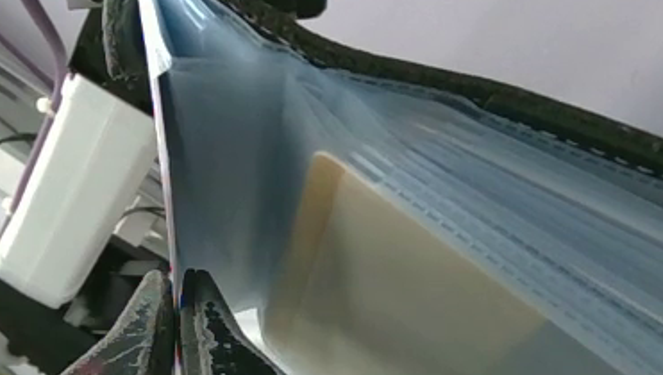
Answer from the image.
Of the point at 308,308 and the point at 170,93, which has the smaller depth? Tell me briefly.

That's the point at 170,93.

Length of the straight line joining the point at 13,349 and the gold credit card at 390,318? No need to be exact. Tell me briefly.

Somewhere around 42 cm.

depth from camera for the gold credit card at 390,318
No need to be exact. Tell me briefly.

Roughly 13 cm from the viewpoint.

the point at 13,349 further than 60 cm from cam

no

